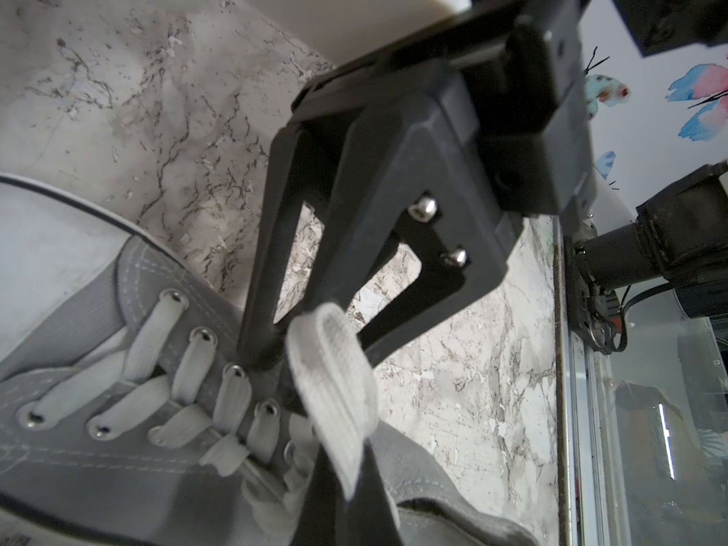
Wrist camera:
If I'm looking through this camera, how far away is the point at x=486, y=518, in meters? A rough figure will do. 0.13m.
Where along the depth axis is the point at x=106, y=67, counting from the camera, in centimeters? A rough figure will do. 15cm.
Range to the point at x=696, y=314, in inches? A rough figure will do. 24in.
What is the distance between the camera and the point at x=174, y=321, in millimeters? 95mm.
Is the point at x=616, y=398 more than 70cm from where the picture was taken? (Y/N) N.
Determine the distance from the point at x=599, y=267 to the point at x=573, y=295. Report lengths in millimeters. 47mm.
